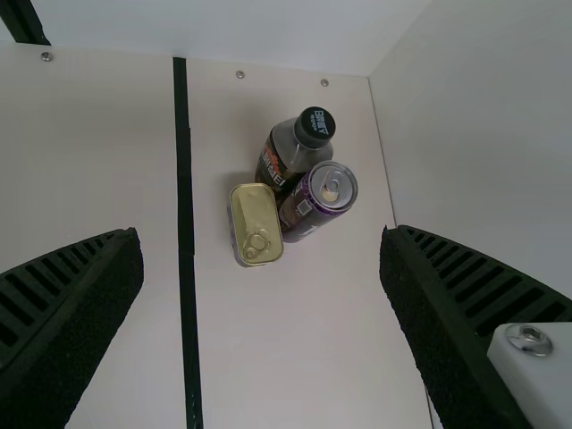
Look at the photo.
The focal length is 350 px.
Q: Which is at a greater distance from the camera, the surface at x=524, y=261 or the surface at x=341, y=21? Reply in plain English.
A: Seen from the camera, of the surface at x=524, y=261 and the surface at x=341, y=21 the further one is the surface at x=341, y=21.
Q: What distance is the black-capped plastic bottle at pixel x=285, y=154 from the camera at? Reply in plain English.
A: The depth of the black-capped plastic bottle at pixel x=285, y=154 is 381 millimetres.
Q: What's the range from the camera to the surface at x=549, y=172? Reply in plain English.
A: The estimated depth of the surface at x=549, y=172 from the camera is 326 millimetres.
Q: Of the surface at x=140, y=100 and the surface at x=164, y=379, which lies nearer to the camera? Reply in plain English.
A: Comparing the surface at x=140, y=100 with the surface at x=164, y=379, the nearer to the camera is the surface at x=164, y=379.
Q: Could you work out the distance between the surface at x=140, y=100 and the black-capped plastic bottle at pixel x=285, y=154? Reply in plain English.
A: The estimated distance from the black-capped plastic bottle at pixel x=285, y=154 to the surface at x=140, y=100 is 240 millimetres.
Q: Can you tell how far the surface at x=475, y=79 is from the camera? Reply in plain English.
A: The camera sees the surface at x=475, y=79 at a depth of 401 millimetres.
Q: How far is the surface at x=341, y=21 to the surface at x=549, y=172? Reply in plain English.
A: The distance from the surface at x=341, y=21 to the surface at x=549, y=172 is 326 millimetres.
Q: Measure how far the surface at x=475, y=79 and the surface at x=299, y=397 are from each other. Reply in plain English.
A: The surface at x=475, y=79 and the surface at x=299, y=397 are 431 millimetres apart.
